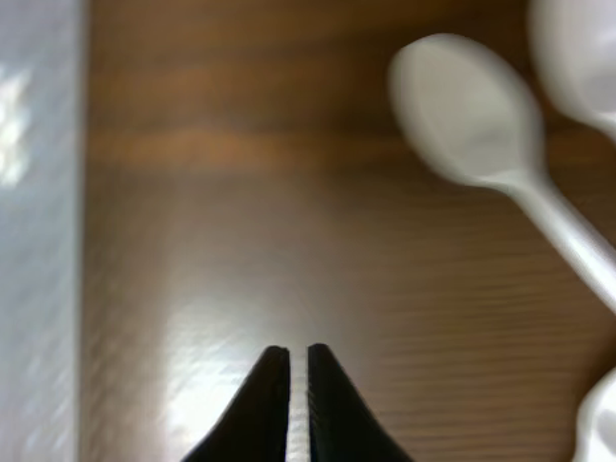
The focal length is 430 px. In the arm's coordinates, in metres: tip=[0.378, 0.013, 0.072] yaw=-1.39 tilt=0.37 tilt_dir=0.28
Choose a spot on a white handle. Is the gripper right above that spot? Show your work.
White handle: at (594, 258)
Where the gripper would land: (299, 292)
Error right in the image ≈ 0.117 m
Error up in the image ≈ 0.016 m
Image right, in the arm's axes = (cos(yaw), sin(yaw)) = (cos(-1.39), sin(-1.39)) = (0.180, -0.984)
Image up, in the arm's axes = (-sin(yaw), cos(yaw)) = (0.984, 0.180)
Move = error right × image right + error up × image up = 0.117 × (0.180, -0.984) + 0.016 × (0.984, 0.180) = (0.037, -0.112) m
Target = tip + move = (0.378, 0.013) + (0.037, -0.112) = (0.415, -0.099) m
Distance to move = √(0.037² + (-0.112)²) = 0.118 m
Lined up (within 0.02 m)? 0.118 ≥ 0.02, so no
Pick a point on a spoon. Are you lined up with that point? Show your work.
Spoon: at (463, 105)
Where the gripper would land: (299, 292)
Error right in the image ≈ 0.064 m
Error up in the image ≈ 0.076 m
Image right, in the arm's axes = (cos(yaw), sin(yaw)) = (cos(-1.39), sin(-1.39)) = (0.180, -0.984)
Image up, in the arm's axes = (-sin(yaw), cos(yaw)) = (0.984, 0.180)
Move = error right × image right + error up × image up = 0.064 × (0.180, -0.984) + 0.076 × (0.984, 0.180) = (0.086, -0.049) m
Target = tip + move = (0.378, 0.013) + (0.086, -0.049) = (0.464, -0.036) m
Distance to move = √(0.086² + (-0.049)²) = 0.099 m
Lined up (within 0.02 m)? 0.099 ≥ 0.02, so no
